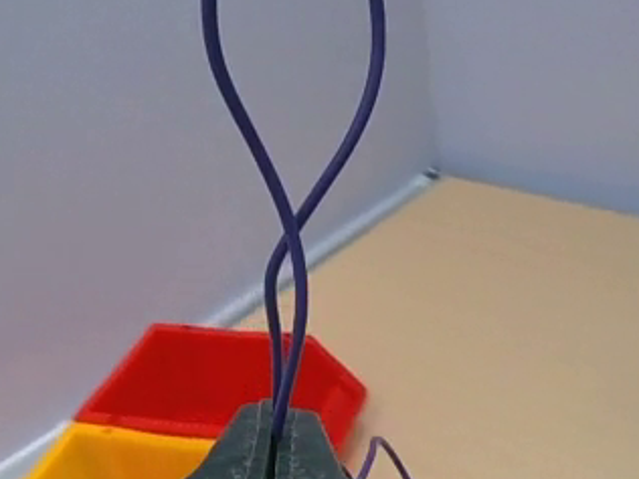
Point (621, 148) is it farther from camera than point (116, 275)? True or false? true
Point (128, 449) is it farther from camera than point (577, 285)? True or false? false
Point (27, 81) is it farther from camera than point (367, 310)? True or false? false
